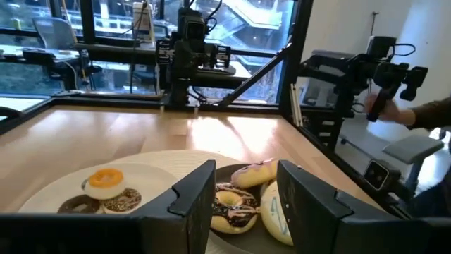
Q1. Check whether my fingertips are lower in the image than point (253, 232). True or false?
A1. false

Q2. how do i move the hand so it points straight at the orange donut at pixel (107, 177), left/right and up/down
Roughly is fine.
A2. 0.17m to the left, then 0.10m down

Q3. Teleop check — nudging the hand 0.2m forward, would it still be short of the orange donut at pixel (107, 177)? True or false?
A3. false

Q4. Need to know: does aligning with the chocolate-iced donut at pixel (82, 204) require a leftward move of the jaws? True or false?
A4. true

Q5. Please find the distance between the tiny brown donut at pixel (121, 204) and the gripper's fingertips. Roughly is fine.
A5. 0.24m

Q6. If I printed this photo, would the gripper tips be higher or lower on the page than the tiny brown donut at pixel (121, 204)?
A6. higher

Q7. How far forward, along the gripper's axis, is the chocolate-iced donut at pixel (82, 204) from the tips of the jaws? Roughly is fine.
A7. 0.13m

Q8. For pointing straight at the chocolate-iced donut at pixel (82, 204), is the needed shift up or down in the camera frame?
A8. down

